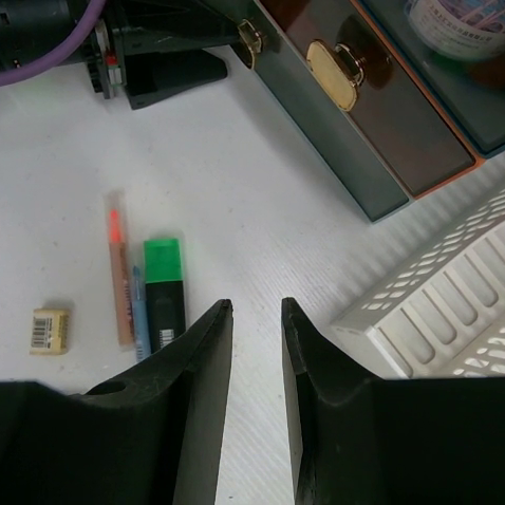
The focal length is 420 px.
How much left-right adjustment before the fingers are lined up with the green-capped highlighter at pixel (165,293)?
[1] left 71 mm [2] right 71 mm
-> 1
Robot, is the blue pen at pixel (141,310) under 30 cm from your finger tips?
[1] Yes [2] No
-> 1
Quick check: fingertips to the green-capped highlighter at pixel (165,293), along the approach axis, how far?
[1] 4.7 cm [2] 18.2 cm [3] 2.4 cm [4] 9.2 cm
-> 4
